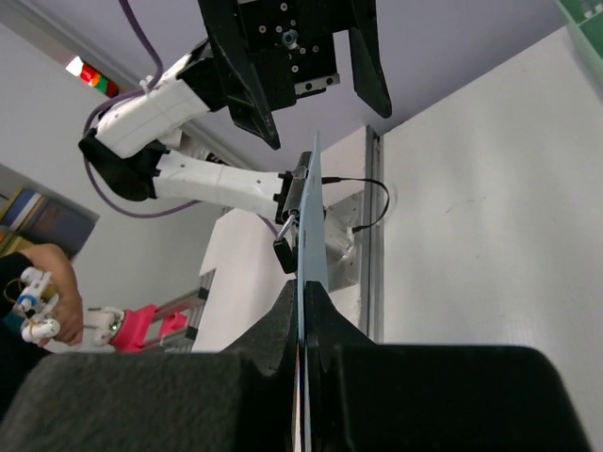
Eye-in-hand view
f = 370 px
I want to know how far point [54, 203] is from point [51, 384]. Measure in centimetres. Format: JSON
Answer:
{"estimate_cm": 263.2}
Find the depth of point [361, 225]. Measure in centimetres. Format: JSON
Answer:
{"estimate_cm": 65.9}
Any idea how far point [361, 225] is from point [528, 153], in centimetres? Format: JSON
Answer:
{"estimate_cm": 27.6}
